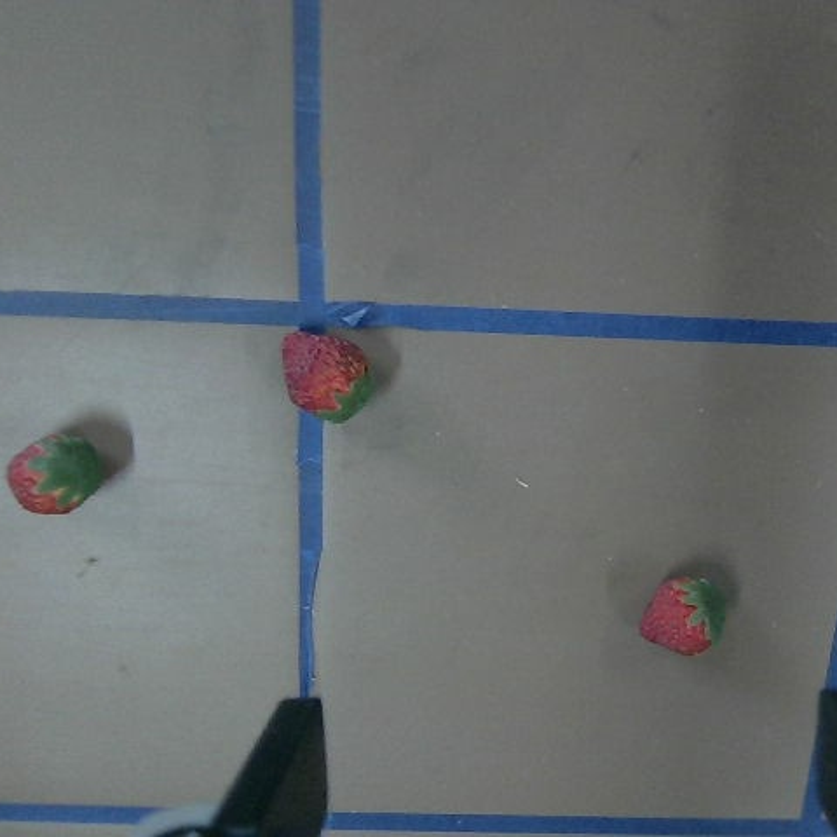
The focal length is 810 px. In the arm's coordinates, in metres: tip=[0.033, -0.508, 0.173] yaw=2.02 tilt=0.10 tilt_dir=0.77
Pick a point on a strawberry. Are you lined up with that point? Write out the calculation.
Strawberry: at (682, 619)
Where the gripper would land: (524, 474)
Gap right in the picture: about 0.063 m
Gap up in the picture: about -0.057 m
Picture right, in the arm's axes = (cos(yaw), sin(yaw)) = (cos(2.02), sin(2.02)) = (-0.434, 0.901)
Picture up, in the arm's axes = (-sin(yaw), cos(yaw)) = (-0.901, -0.434)
Move = gap right * picture right + gap up * picture up = 0.063 * (-0.434, 0.901) + (-0.057) * (-0.901, -0.434) = (0.024, 0.082) m
Target = tip + move = (0.033, -0.508) + (0.024, 0.082) = (0.057, -0.426) m
Length of the move = sqrt(0.024^2 + 0.082^2) = 0.085 m
Lined up (within 0.02 m)? 0.085 >= 0.02, so no
